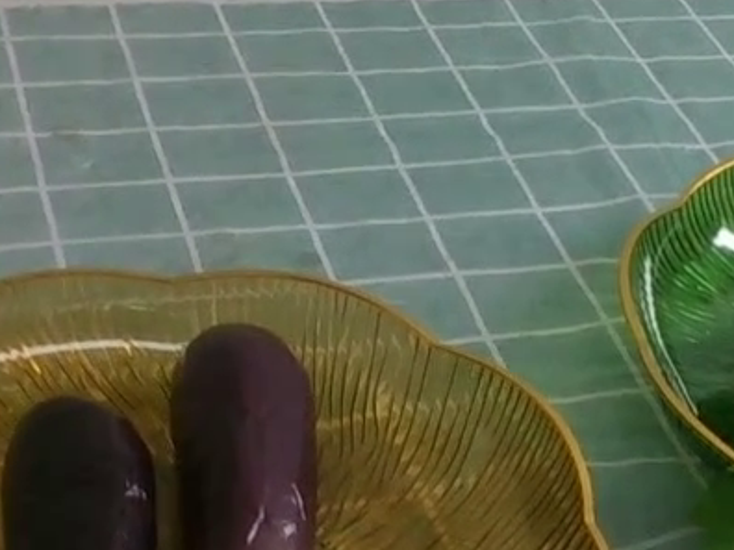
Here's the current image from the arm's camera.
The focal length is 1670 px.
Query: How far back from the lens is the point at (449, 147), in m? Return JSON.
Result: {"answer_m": 0.723}
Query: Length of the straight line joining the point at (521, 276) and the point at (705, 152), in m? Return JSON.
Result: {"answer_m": 0.142}
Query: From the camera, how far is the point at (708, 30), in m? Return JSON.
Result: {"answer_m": 0.837}
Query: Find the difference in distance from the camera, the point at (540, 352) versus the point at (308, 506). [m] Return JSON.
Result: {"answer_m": 0.124}
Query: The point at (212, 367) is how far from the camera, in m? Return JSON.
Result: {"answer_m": 0.514}
